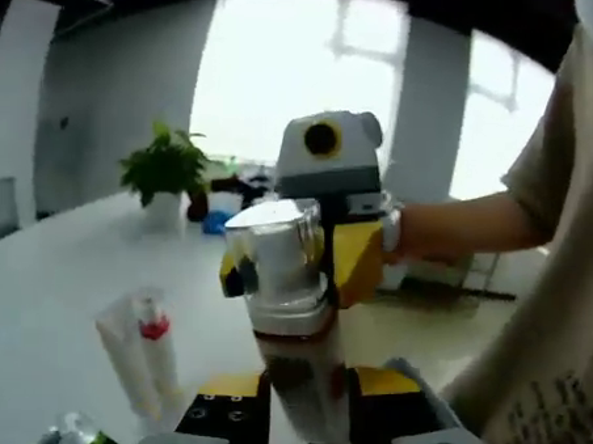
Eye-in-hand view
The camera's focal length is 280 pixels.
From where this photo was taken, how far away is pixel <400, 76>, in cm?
Approximately 201.6 centimetres
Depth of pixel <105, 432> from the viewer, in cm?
Approximately 21.0 centimetres
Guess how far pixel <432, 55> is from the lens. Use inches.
Approximately 74.4 inches
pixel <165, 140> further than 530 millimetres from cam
Yes
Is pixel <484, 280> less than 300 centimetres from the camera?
Yes
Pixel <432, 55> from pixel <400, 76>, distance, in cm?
Approximately 38.1 centimetres
